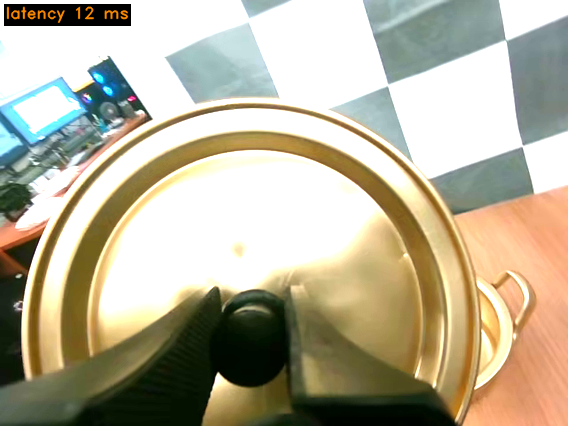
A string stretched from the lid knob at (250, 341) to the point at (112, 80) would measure 4.032 meters.
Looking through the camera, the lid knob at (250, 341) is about 0.111 meters away.
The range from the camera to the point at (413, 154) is 0.542 meters.
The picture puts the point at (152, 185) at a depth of 0.150 meters.
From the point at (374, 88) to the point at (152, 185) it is 0.437 meters.
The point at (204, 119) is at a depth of 0.146 meters.
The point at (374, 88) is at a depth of 0.508 meters.
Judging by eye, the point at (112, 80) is 3.455 meters from the camera.
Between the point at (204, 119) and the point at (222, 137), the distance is 0.011 meters.
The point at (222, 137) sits 0.146 meters from the camera.
